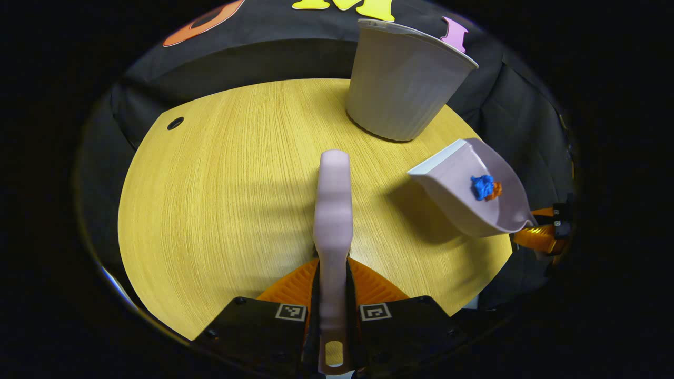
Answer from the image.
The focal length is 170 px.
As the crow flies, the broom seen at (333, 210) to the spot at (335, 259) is 4.6 centimeters.
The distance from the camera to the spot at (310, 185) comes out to 20.4 centimeters.
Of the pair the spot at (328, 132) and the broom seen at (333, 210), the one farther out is the spot at (328, 132).
